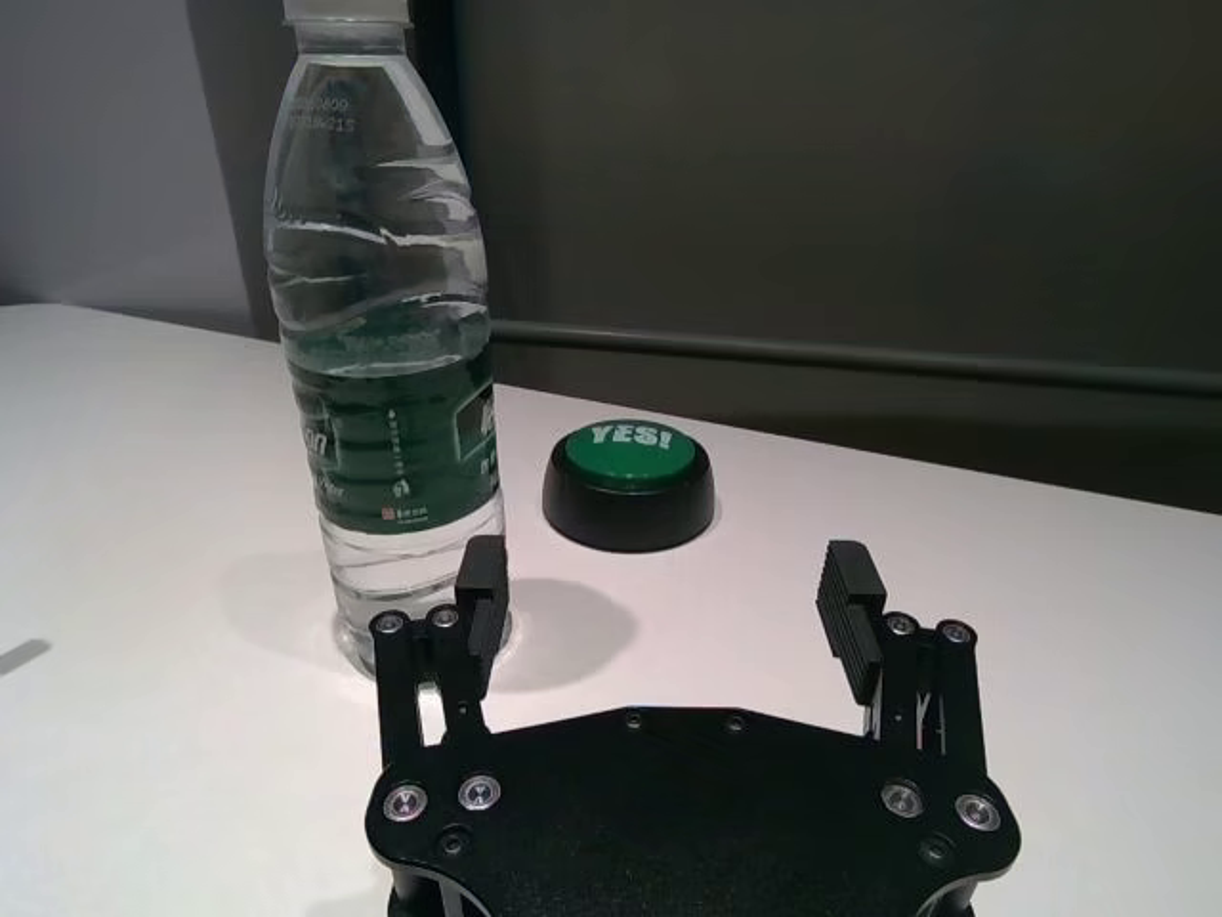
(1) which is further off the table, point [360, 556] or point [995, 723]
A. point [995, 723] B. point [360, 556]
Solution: B
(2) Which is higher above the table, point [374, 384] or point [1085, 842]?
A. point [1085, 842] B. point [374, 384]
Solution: B
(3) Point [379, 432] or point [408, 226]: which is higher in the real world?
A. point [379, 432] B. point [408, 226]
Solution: B
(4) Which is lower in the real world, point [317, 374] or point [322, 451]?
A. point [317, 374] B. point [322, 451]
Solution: B
